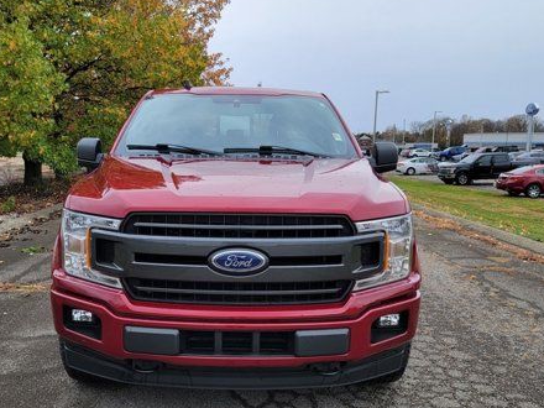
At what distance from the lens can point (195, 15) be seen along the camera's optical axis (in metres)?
24.6

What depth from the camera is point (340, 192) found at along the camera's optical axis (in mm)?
2749

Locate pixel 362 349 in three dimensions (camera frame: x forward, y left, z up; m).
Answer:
(2.61, -0.47, -0.75)

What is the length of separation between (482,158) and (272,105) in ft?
95.2

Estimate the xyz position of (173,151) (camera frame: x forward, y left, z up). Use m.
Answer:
(3.58, 0.70, 0.37)

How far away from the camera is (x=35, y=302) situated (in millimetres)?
4884

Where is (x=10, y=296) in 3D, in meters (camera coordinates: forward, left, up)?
(5.08, 2.74, -0.96)

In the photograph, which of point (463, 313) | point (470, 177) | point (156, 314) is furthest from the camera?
point (470, 177)

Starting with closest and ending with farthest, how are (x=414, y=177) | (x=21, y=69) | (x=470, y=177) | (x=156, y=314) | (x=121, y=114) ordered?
1. (x=156, y=314)
2. (x=21, y=69)
3. (x=121, y=114)
4. (x=470, y=177)
5. (x=414, y=177)

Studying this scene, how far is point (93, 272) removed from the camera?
259cm

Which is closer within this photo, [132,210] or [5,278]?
[132,210]

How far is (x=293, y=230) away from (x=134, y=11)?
1534cm

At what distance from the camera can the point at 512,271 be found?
22.9 feet

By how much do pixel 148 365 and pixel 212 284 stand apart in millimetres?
527

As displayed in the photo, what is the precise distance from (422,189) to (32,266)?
21.6 meters

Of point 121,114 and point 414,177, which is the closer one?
point 121,114

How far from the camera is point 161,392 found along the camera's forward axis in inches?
123

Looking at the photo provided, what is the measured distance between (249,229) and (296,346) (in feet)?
2.05

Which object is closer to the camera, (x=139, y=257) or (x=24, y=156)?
(x=139, y=257)

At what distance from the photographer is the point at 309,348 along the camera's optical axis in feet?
8.14

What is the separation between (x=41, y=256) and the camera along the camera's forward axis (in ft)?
22.6

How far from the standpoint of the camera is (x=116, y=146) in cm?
375

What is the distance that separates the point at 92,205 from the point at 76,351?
81cm
